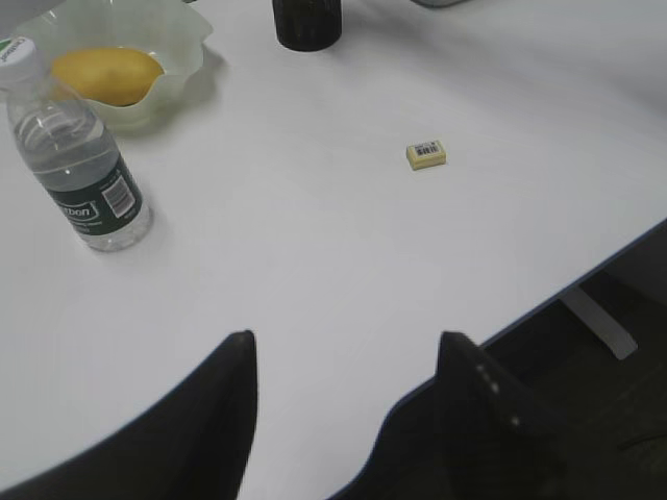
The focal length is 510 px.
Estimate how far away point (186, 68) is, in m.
0.556
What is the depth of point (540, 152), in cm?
47.8
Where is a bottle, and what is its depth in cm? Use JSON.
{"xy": [66, 145], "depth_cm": 34.5}
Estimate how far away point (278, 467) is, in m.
0.320
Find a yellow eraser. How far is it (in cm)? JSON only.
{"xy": [424, 155], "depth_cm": 46.7}
